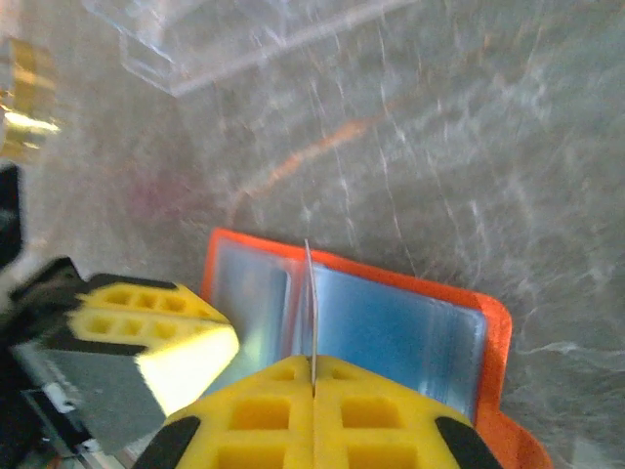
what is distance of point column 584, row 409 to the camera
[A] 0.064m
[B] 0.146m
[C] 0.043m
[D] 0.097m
D
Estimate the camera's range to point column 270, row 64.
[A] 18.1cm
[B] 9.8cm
A
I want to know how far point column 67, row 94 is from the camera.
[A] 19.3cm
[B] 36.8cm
B
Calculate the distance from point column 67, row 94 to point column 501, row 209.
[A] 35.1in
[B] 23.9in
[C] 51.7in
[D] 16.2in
D
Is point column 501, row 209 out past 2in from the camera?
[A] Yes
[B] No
A
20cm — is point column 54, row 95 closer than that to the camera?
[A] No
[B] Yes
A
